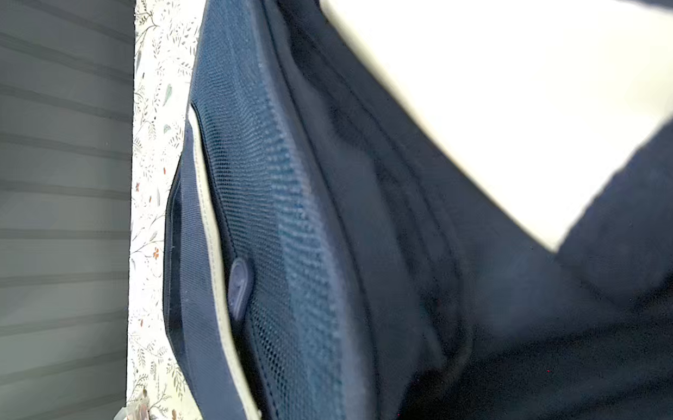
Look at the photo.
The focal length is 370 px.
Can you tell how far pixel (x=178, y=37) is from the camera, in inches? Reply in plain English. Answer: From the lens, pixel (x=178, y=37) is about 17.7 in away.
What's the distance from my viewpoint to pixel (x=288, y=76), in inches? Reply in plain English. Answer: Seen from the camera, pixel (x=288, y=76) lies at a depth of 3.6 in.
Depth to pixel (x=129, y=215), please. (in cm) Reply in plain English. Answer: In this image, the depth of pixel (x=129, y=215) is roughly 57.6 cm.
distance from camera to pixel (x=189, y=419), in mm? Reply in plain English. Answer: Pixel (x=189, y=419) is at a depth of 386 mm.
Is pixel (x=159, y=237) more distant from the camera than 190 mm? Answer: Yep.
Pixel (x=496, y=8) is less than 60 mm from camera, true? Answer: Nope.
